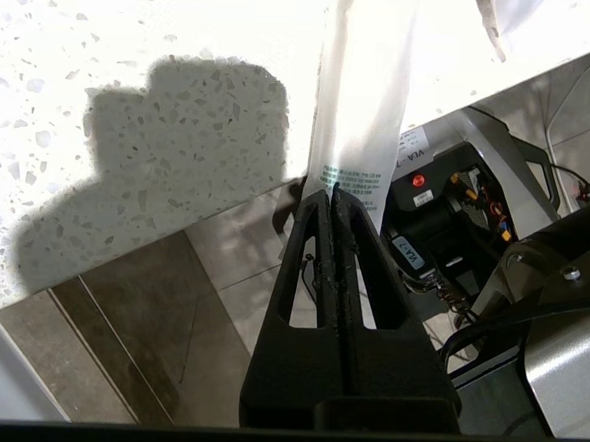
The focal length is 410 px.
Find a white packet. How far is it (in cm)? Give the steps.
Location: (363, 79)
Opposite edges: (317, 101), (403, 113)
Apparent span = √((403 - 317)² + (113 - 101)²) = 87 px
True span ≈ 3.1 cm
Distance = focal length × true span / apparent span = 410 × 3.1 / 87 = 14.6 cm
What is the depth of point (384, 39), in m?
0.14
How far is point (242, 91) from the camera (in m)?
0.14
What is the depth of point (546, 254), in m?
0.33
